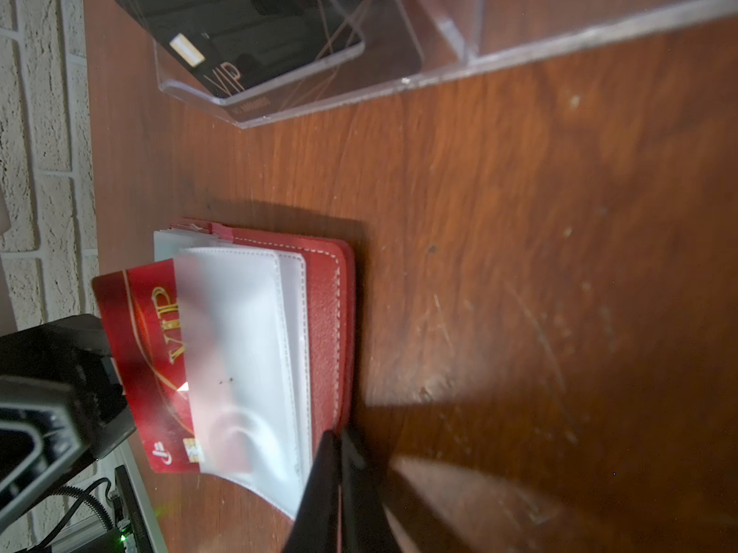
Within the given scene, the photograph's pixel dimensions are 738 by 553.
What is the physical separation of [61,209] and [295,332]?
1.884 ft

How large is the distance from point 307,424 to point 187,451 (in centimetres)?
6.7

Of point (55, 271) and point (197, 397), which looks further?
point (55, 271)

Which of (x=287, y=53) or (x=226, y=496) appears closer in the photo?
(x=287, y=53)

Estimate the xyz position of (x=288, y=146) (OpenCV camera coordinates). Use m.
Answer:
(-0.029, -0.043, 0.106)

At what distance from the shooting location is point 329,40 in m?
0.068

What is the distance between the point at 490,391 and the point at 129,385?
13.5cm

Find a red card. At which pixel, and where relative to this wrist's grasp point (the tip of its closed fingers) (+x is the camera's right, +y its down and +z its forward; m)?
(139,354), offset (-0.082, -0.019, 0.023)

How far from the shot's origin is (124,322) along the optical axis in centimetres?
11.3

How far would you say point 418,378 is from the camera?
0.264ft

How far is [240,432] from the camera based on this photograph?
11.9 cm

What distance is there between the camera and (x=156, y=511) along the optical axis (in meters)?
0.285

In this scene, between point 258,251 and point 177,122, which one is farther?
point 177,122

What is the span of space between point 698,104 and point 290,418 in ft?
0.373

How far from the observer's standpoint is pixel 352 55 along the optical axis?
70 mm

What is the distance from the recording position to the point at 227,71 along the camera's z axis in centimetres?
9.1

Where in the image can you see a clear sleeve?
(240,344)

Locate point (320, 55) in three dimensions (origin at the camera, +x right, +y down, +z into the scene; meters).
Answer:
(-0.012, -0.050, 0.073)

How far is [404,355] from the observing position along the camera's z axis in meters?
0.083
